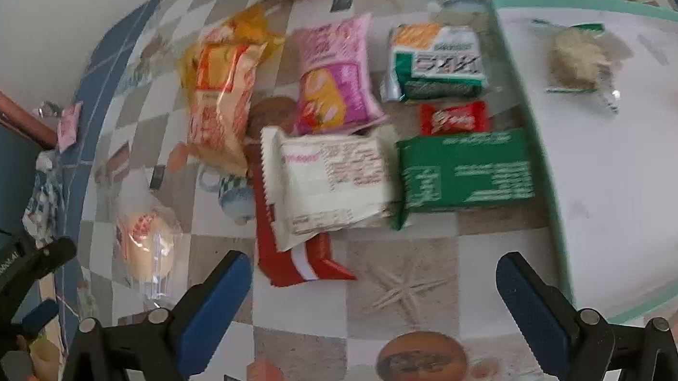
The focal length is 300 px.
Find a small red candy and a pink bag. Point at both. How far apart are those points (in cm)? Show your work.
Small red candy: at (455, 117), depth ≈ 17.1 cm
Pink bag: at (337, 78), depth ≈ 17.5 cm
Offset in the image plane ≈ 7.5 cm
Depth offset = 17.5 - 17.1 = 0.4 cm
Total distance = √(offset in the image plane² + depth offset²) = √(7.5² + 0.4²) = 7.5 cm
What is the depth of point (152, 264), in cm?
16.1
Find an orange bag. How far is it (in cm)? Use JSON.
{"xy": [221, 96], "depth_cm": 17.9}
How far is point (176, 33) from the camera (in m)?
0.312
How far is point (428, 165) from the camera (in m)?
0.153
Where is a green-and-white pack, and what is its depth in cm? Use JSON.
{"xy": [438, 63], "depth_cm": 17.4}
